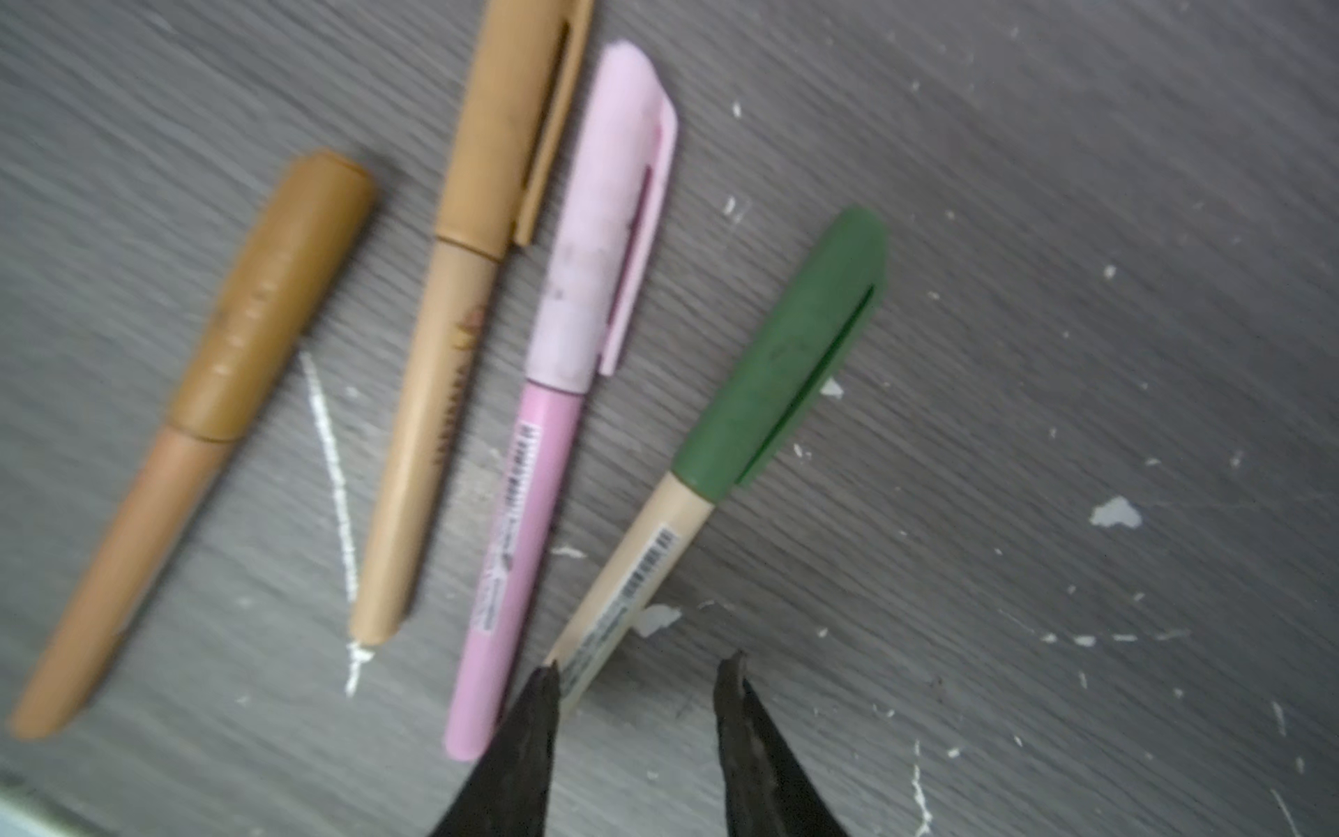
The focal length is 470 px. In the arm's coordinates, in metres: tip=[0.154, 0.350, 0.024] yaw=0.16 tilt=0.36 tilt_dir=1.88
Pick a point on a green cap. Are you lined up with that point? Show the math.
Green cap: at (830, 300)
Spot straight below the gripper: (640, 647)
Error right in the image ≈ 0.036 m
Error up in the image ≈ 0.073 m
Image right, in the arm's axes = (cos(yaw), sin(yaw)) = (cos(0.16), sin(0.16)) = (0.987, 0.159)
Image up, in the arm's axes = (-sin(yaw), cos(yaw)) = (-0.159, 0.987)
Move = error right × image right + error up × image up = 0.036 × (0.987, 0.159) + 0.073 × (-0.159, 0.987) = (0.024, 0.078) m
Target = tip + move = (0.154, 0.350) + (0.024, 0.078) = (0.178, 0.428) m
Length of the move = √(0.024² + 0.078²) = 0.082 m
Lined up (within 0.02 m)? 0.082 ≥ 0.02, so no
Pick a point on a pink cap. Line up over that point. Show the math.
Pink cap: at (625, 146)
Spot straight below the gripper: (640, 647)
Error right in the image ≈ -0.002 m
Error up in the image ≈ 0.098 m
Image right, in the arm's axes = (cos(yaw), sin(yaw)) = (cos(0.16), sin(0.16)) = (0.987, 0.159)
Image up, in the arm's axes = (-sin(yaw), cos(yaw)) = (-0.159, 0.987)
Move = error right × image right + error up × image up = -0.002 × (0.987, 0.159) + 0.098 × (-0.159, 0.987) = (-0.018, 0.096) m
Target = tip + move = (0.154, 0.350) + (-0.018, 0.096) = (0.136, 0.446) m
Length of the move = √((-0.018)² + 0.096²) = 0.098 m
Lined up before moving (within 0.02 m)? 0.098 ≥ 0.02, so no
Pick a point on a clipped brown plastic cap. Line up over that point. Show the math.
Clipped brown plastic cap: at (309, 224)
Spot straight below the gripper: (640, 647)
Error right in the image ≈ -0.061 m
Error up in the image ≈ 0.086 m
Image right, in the arm's axes = (cos(yaw), sin(yaw)) = (cos(0.16), sin(0.16)) = (0.987, 0.159)
Image up, in the arm's axes = (-sin(yaw), cos(yaw)) = (-0.159, 0.987)
Move = error right × image right + error up × image up = -0.061 × (0.987, 0.159) + 0.086 × (-0.159, 0.987) = (-0.074, 0.075) m
Target = tip + move = (0.154, 0.350) + (-0.074, 0.075) = (0.080, 0.425) m
Length of the move = √((-0.074)² + 0.075²) = 0.105 m
Lined up before moving (within 0.02 m)? 0.105 ≥ 0.02, so no
